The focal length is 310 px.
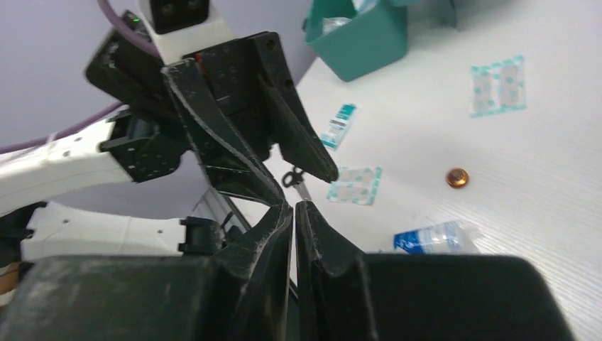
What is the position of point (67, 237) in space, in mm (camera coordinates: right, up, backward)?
(-304, -90, -398)

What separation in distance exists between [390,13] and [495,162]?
0.958 feet

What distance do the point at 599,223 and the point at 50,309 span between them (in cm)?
41.0

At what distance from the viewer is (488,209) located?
360 millimetres

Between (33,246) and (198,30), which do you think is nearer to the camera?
(198,30)

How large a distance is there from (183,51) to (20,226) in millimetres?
341

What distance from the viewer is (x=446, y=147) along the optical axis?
429mm

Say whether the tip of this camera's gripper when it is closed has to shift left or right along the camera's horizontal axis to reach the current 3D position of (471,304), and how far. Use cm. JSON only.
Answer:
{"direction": "right", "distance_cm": 2.0}

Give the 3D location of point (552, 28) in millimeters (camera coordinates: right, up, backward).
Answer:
(341, 189, -407)

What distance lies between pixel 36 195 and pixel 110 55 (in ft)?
0.69

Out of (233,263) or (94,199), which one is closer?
(233,263)

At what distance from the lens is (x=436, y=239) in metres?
0.35

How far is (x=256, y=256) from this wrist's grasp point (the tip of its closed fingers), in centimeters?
7.1

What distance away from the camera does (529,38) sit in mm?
421

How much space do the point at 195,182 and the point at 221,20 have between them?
2.032ft

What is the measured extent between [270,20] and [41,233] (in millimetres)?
602

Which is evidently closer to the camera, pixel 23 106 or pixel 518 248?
pixel 518 248

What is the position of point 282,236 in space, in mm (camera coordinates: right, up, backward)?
(-6, -23, -105)

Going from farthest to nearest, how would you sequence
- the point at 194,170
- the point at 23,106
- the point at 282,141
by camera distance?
the point at 194,170
the point at 23,106
the point at 282,141

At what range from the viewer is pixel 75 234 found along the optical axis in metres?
0.41

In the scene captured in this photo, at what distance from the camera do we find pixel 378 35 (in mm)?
526

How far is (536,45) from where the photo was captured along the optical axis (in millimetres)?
410

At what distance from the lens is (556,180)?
32.8 centimetres

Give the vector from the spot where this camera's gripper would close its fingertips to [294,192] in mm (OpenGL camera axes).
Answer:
(-6, -26, -444)

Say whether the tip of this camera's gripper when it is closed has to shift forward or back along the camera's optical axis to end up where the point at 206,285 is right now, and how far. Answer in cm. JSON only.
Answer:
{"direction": "back", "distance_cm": 11.0}

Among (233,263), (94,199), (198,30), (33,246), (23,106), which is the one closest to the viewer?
(233,263)

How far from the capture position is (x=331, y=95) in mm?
657
